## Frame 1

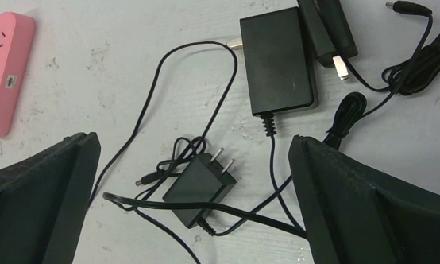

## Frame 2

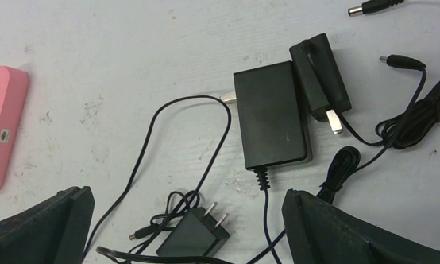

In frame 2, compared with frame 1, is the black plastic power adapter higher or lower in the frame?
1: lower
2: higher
1
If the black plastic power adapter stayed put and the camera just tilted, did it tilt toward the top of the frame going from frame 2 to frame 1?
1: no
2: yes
1
